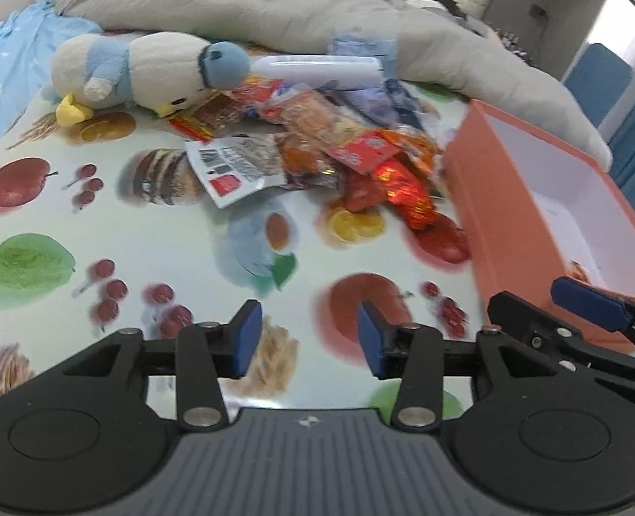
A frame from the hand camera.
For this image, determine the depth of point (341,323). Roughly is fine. Its depth is about 32 cm.
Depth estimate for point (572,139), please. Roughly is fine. Somewhere near 77 cm.
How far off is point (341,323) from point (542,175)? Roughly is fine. The distance is about 50 cm.
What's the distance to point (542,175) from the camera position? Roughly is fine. Roughly 55 cm from the viewpoint.
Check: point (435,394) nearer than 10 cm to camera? Yes.
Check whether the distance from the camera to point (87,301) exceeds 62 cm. No.
